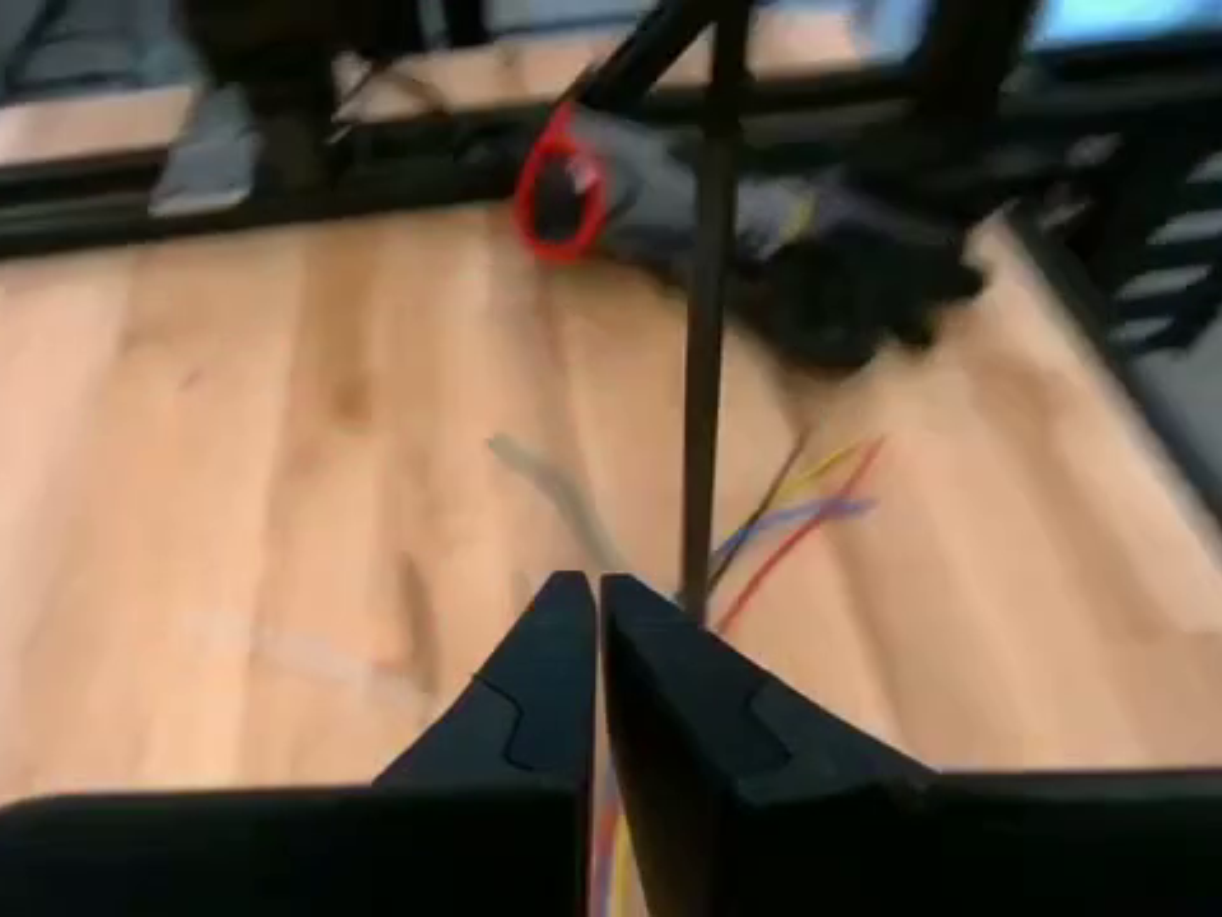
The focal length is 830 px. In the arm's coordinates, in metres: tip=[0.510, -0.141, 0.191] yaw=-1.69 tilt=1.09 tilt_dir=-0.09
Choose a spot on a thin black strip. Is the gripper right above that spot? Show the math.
Thin black strip: pixel (691, 574)
Going straight down, the gripper lands: below the image
Offset right in the image ≈ 0.038 m
Offset up in the image ≈ 0.123 m
Image right, in the arm's axes = (cos(yaw), sin(yaw)) = (cos(-1.69), sin(-1.69)) = (-0.119, -0.993)
Image up, in the arm's axes = (-sin(yaw), cos(yaw)) = (0.993, -0.119)
Move = offset right · image right + offset up · image up = 0.038 · (-0.119, -0.993) + 0.123 · (0.993, -0.119) = (0.118, -0.052) m
New position = tip + move = (0.510, -0.141) + (0.118, -0.052) = (0.628, -0.193) m
Length of the move = √(0.118² + (-0.052)²) = 0.129 m
Lined up (within 0.02 m)? 0.129 ≥ 0.02, so no
